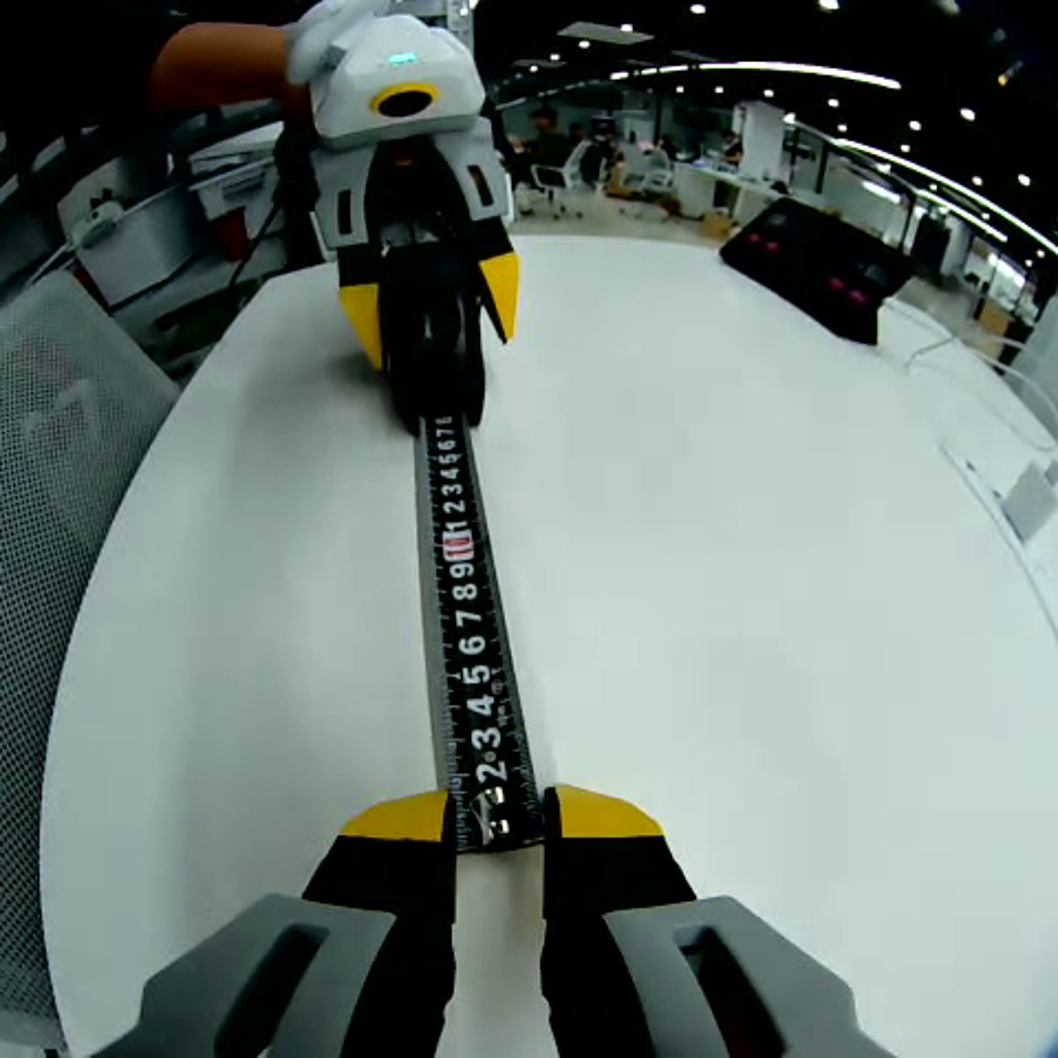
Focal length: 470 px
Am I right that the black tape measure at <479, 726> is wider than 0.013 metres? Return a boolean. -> true
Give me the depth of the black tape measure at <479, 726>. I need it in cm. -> 13 centimetres
